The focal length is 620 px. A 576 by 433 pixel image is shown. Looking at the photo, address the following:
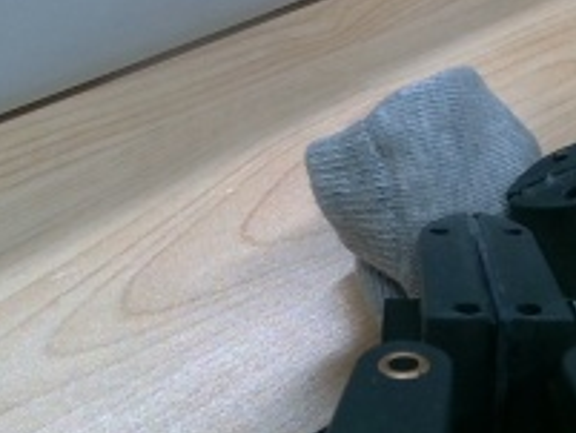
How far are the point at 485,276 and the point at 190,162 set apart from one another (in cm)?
9.9

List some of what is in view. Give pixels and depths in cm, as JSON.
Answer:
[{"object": "sock", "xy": [434, 170], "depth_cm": 9.5}]

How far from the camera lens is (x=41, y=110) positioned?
17.3 cm

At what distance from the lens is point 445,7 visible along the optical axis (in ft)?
0.68

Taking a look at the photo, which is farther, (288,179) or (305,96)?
(305,96)

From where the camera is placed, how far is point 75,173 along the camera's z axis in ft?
0.52

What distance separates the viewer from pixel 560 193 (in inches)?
3.45

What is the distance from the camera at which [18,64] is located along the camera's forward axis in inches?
6.38

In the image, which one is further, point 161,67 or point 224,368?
point 161,67

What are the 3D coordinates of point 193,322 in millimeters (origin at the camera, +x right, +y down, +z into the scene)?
(-18, 22, 131)

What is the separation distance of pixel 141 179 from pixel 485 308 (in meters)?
0.11

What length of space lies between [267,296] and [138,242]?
0.03 m

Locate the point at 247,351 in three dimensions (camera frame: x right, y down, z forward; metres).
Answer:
(-0.007, 0.027, 0.127)

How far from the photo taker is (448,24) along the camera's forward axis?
0.661ft

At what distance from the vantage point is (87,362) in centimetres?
12.6

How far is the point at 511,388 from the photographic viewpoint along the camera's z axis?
6.8 centimetres
